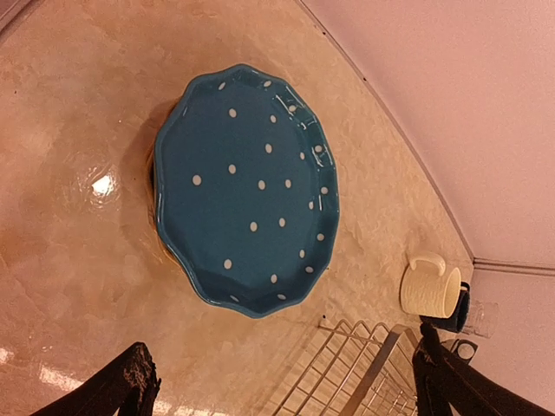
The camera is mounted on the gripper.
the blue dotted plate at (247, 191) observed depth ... 23 cm.
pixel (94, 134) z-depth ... 20 cm.
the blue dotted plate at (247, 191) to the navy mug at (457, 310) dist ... 49 cm.
